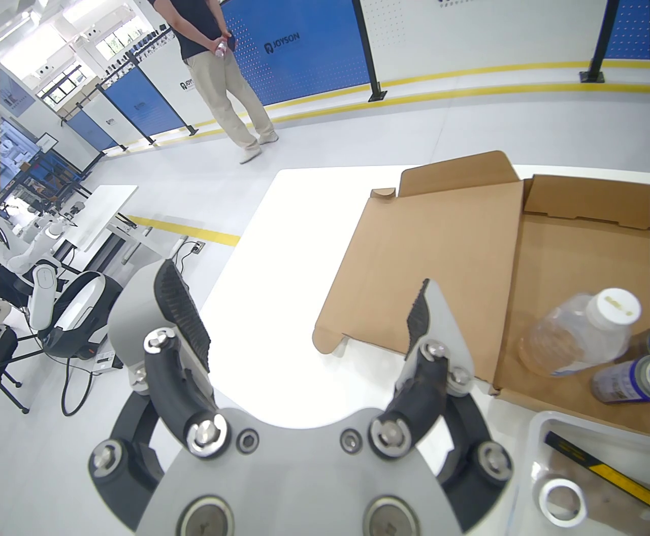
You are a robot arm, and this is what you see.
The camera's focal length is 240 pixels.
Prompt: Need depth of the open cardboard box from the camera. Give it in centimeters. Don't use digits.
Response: thirty-two centimetres

